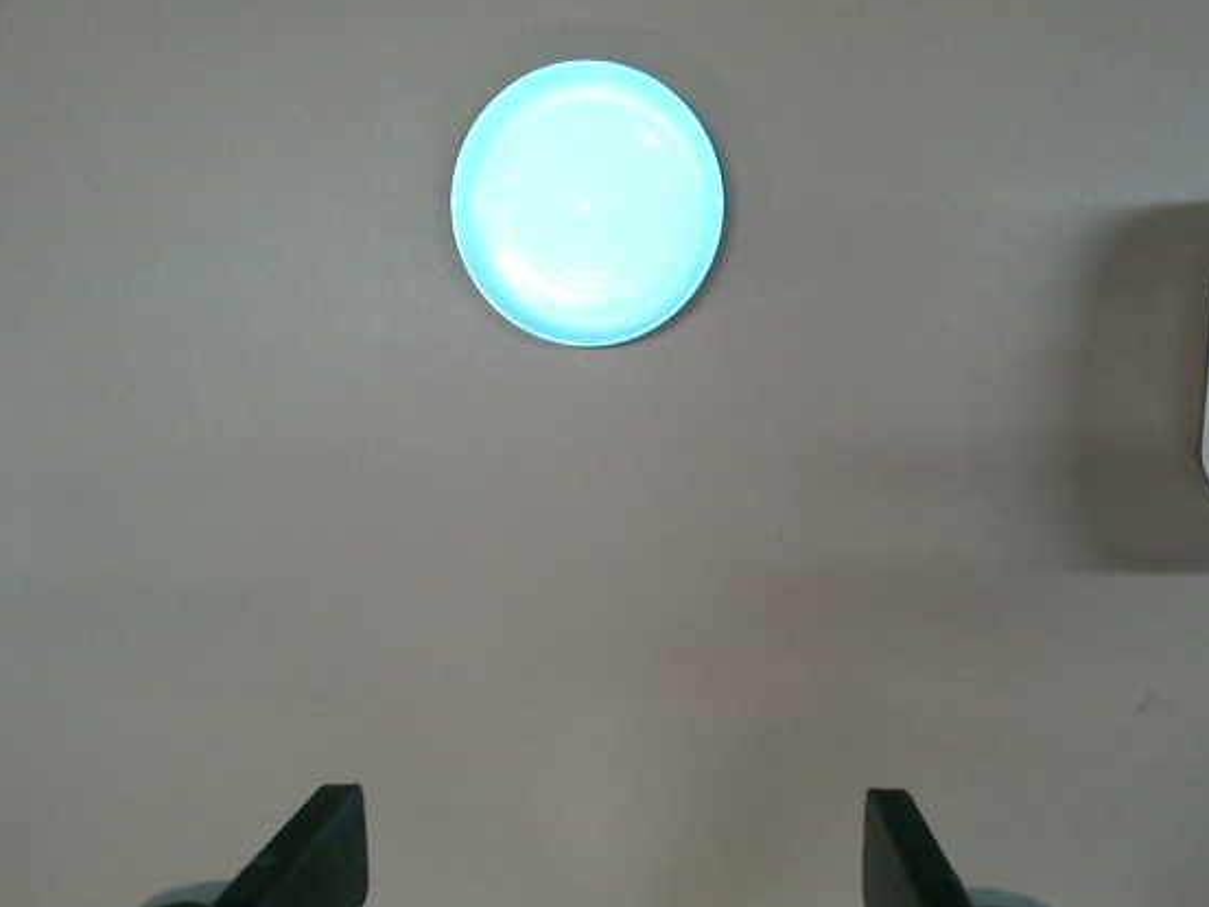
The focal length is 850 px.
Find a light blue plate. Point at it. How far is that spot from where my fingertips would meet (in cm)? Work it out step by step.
Where the fingertips would meet: pixel (613, 836), depth ≈ 16.4 cm
Light blue plate: pixel (584, 184), depth ≈ 58.2 cm
Forward = object depth - fingertip depth = 58.2 - 16.4 = 41.8 cm
Right of the fingertips ≈ -4.6 cm
Down from the fingertips ≈ -29.1 cm
Total distance = √(forward² + right² + down²) = √(41.8² + (-4.6)² + (-29.1)²) = 51.1 cm
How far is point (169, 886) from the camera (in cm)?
71.1
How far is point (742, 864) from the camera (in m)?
0.68
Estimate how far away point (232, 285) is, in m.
0.61
